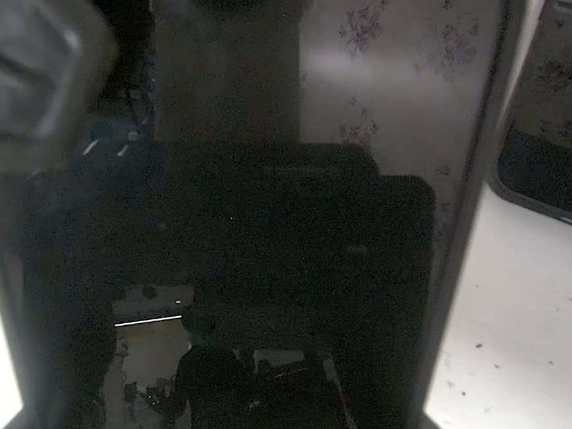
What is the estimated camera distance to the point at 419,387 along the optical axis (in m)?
0.086

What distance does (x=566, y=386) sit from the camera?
0.662 feet

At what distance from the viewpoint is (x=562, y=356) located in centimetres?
20.3

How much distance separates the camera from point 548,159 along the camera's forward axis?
8.24 inches

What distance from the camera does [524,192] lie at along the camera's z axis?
0.209 meters

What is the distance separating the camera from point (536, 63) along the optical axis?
0.709ft

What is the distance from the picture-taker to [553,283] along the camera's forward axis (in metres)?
0.208
